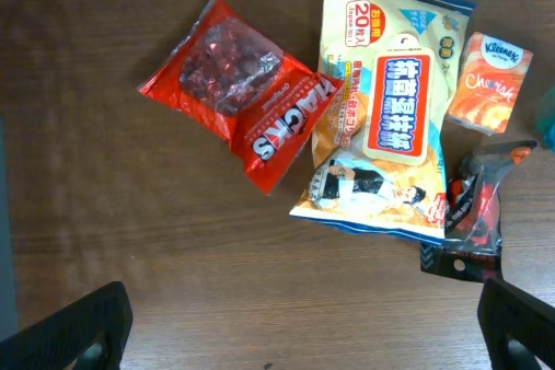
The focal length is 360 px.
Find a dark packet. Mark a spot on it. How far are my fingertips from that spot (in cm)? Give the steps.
Where the fingertips would meet: pixel (303, 299), depth ≈ 9.5 cm
Dark packet: pixel (465, 259), depth ≈ 31.8 cm
Ahead = object depth - fingertip depth = 31.8 - 9.5 = 22.3 cm
Right of the fingertips ≈ 14.4 cm
Down from the fingertips ≈ 4.4 cm
Total distance = √(ahead² + right² + down²) = √(22.3² + 14.4² + 4.4²) = 26.9 cm
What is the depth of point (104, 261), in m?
0.340
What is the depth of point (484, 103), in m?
0.300
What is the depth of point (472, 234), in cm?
30.1
